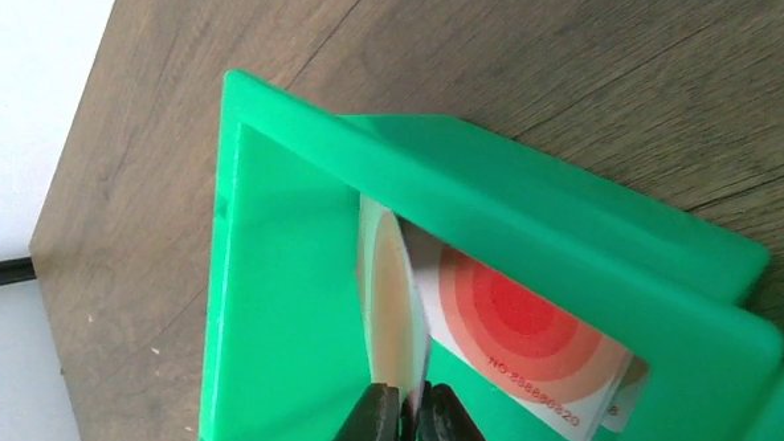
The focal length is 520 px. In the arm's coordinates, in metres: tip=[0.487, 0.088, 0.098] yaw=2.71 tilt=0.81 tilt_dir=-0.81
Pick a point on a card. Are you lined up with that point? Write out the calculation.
Card: pixel (544, 356)
Spot straight below the gripper: (541, 343)
Error right in the picture ≈ 0.001 m
Error up in the picture ≈ -0.003 m
Picture right, in the arm's axes = (cos(yaw), sin(yaw)) = (cos(2.71), sin(2.71)) = (-0.908, 0.418)
Picture up, in the arm's axes = (-sin(yaw), cos(yaw)) = (-0.418, -0.908)
Move = error right × picture right + error up × picture up = 0.001 × (-0.908, 0.418) + (-0.003) × (-0.418, -0.908) = (0.000, 0.003) m
Target = tip + move = (0.487, 0.088) + (0.000, 0.003) = (0.487, 0.091) m
Length of the move = √(0.000² + 0.003²) = 0.003 m
Lined up (within 0.02 m)? 0.003 < 0.02, so yes
